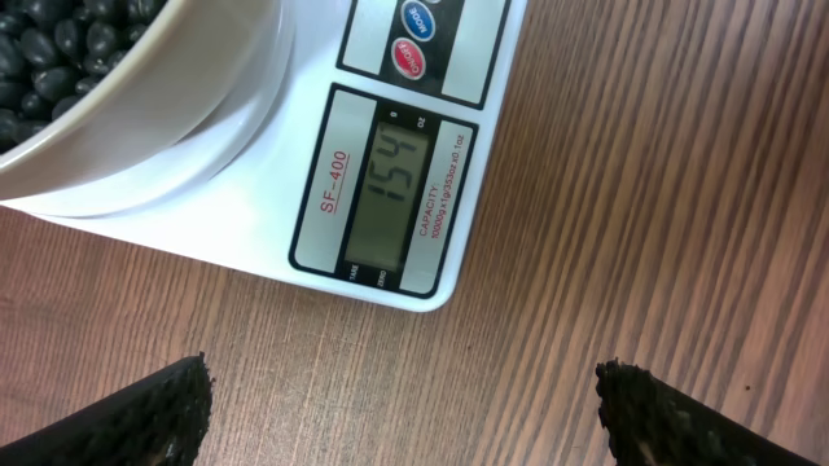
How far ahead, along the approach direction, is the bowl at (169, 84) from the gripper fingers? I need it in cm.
~1.4 cm.
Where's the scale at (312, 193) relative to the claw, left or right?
Left.
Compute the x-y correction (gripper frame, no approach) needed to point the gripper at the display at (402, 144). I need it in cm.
Left: 0.4 cm, then up: 3.4 cm.
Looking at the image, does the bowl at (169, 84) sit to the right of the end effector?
Nope.
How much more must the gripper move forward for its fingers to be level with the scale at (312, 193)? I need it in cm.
~7.1 cm.
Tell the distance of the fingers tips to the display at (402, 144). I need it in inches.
~3.5 in.
